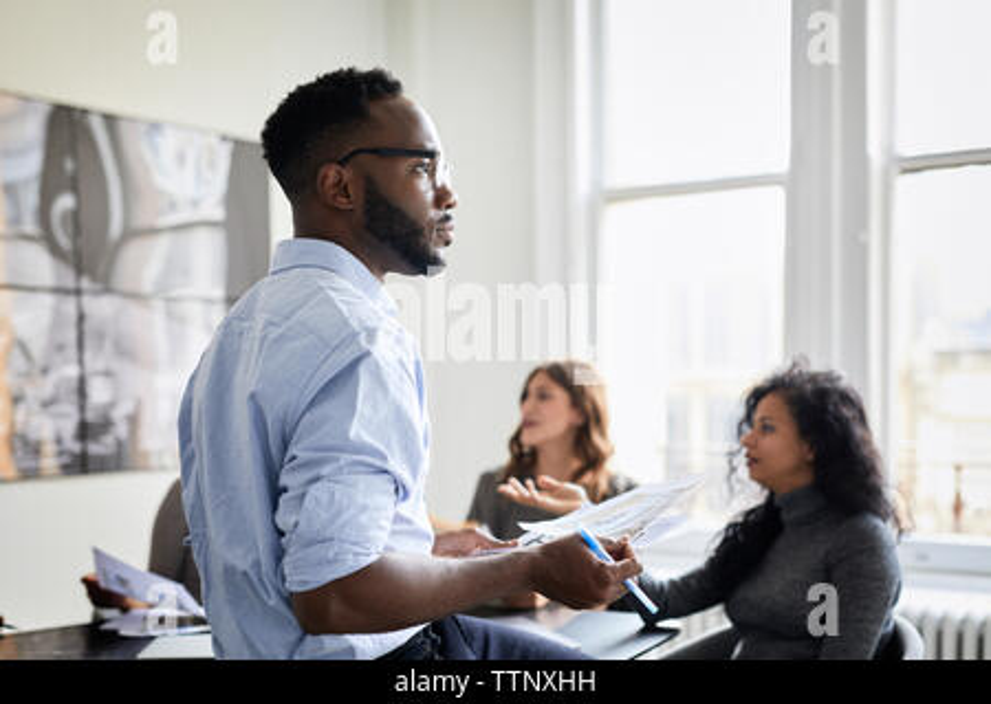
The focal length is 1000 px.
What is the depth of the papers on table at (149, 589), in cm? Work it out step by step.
Edges: (94, 580), (208, 631)
True size ≈ 26.3 cm
Apparent size = sqrt((208 - 94)^2 + (631 - 580)^2) = 125 px
Depth = focal length * true size / apparent size = 1000 * 26.3 / 125 = 210.4 cm
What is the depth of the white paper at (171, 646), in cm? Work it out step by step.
Edges: (138, 654), (214, 652)
True size ≈ 14.7 cm
Apparent size = sqrt((214 - 138)^2 + (654 - 652)^2) = 76 px
Depth = focal length * true size / apparent size = 1000 * 14.7 / 76 = 193.4 cm
